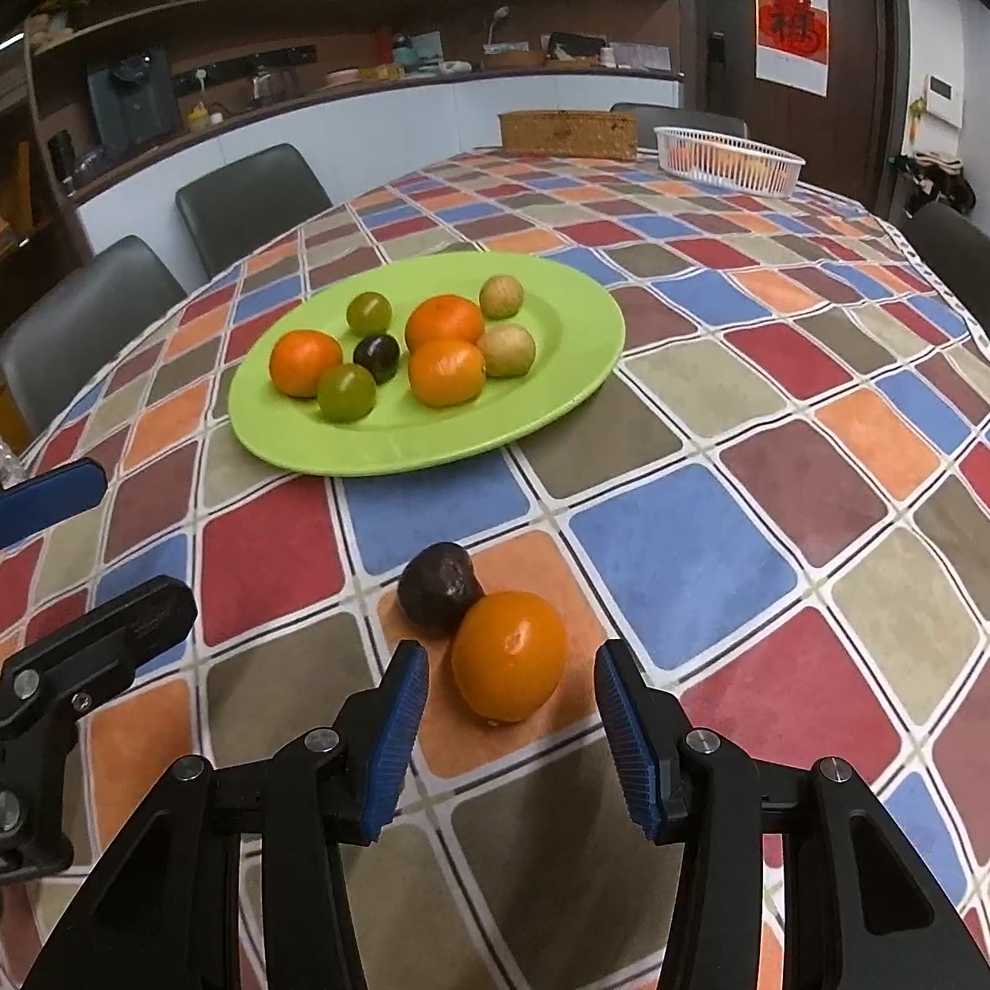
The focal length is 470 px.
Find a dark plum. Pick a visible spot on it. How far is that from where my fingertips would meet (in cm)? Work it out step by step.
Where the fingertips would meet: at (515, 654), depth ~ 12.9 cm
Dark plum: at (438, 588), depth ~ 13.9 cm
Forward = object depth - fingertip depth = 13.9 - 12.9 = 1.0 cm
Right of the fingertips ~ -2.3 cm
Down from the fingertips ~ -1.8 cm
Total distance = sqrt(forward**2 + right**2 + down**2) = sqrt(1.0**2 + (-2.3)**2 + (-1.8)**2) = 3.1 cm
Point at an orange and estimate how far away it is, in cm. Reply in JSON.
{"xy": [509, 656], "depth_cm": 11.9}
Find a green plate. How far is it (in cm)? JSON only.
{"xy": [564, 335], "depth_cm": 23.0}
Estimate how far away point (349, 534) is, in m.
0.178
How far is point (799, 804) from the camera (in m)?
0.061
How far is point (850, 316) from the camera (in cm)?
27.2
